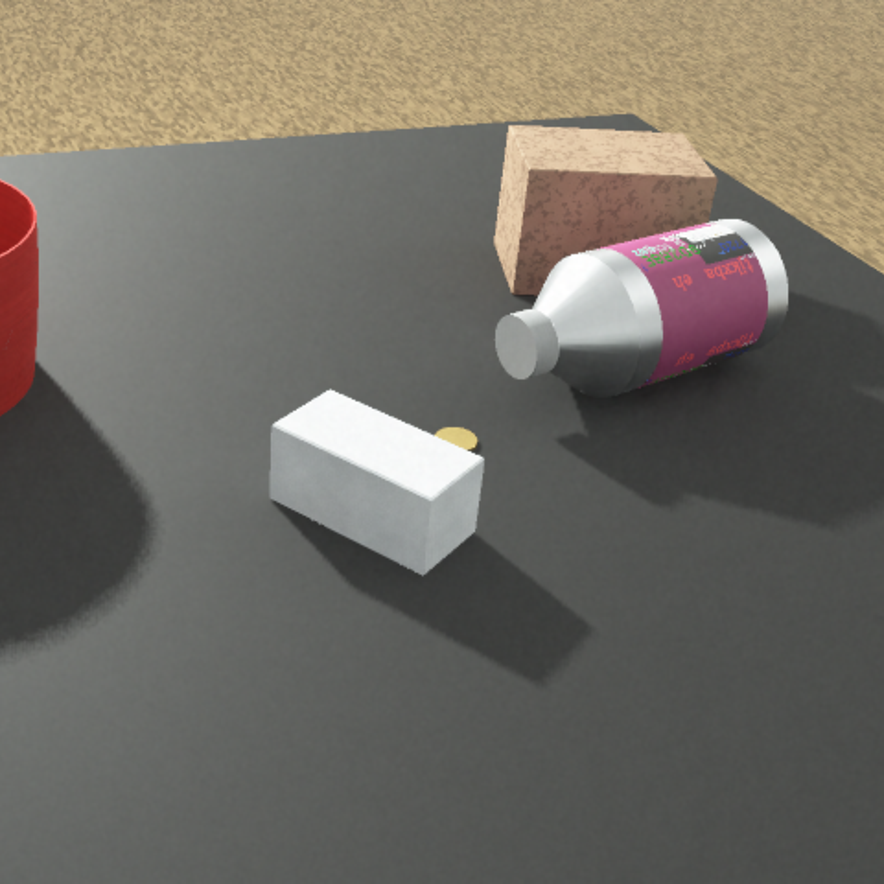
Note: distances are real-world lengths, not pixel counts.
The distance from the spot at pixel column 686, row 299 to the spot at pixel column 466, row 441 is 5 inches.
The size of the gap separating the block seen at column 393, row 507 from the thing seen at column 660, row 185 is 8 inches.
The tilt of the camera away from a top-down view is 57°.
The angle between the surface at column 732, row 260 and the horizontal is 33°.
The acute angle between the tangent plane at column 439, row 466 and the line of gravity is 90°.
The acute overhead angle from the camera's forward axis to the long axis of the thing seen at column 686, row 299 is 51°.
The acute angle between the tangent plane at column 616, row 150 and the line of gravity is 90°.
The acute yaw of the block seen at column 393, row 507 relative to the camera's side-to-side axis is 34°.
